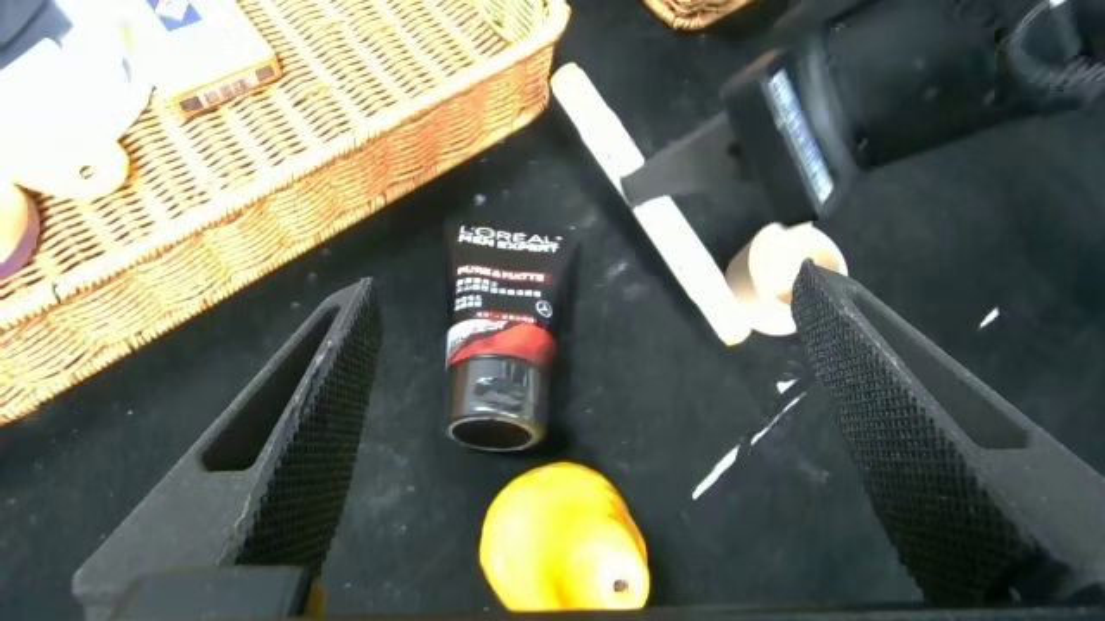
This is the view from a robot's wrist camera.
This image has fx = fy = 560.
Prompt: Does the tube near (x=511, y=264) measure wider than 90 millimetres? True or false?
Response: false

Prompt: In the image, should the bumpy yellow fruit near (x=561, y=544) move up or down to reach the tube?
Response: up

